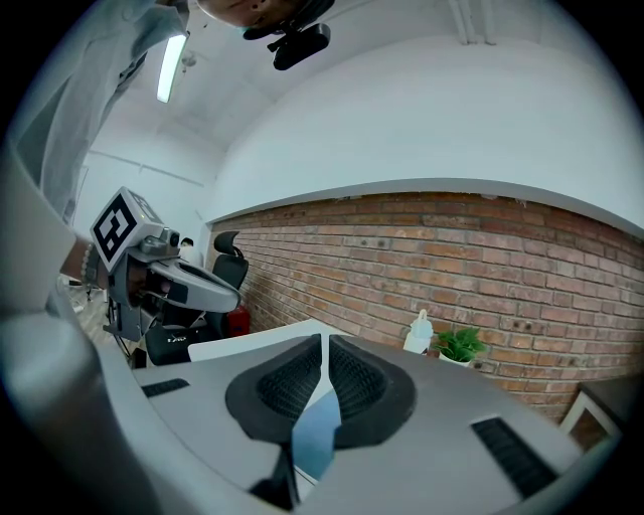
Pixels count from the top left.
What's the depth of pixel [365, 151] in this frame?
63.9 cm
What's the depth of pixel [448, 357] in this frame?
35.3 cm
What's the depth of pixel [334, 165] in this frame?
74.5 cm
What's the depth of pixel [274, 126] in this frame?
141.3 cm
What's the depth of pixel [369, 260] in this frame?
70.7 cm
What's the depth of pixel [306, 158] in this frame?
90.2 cm
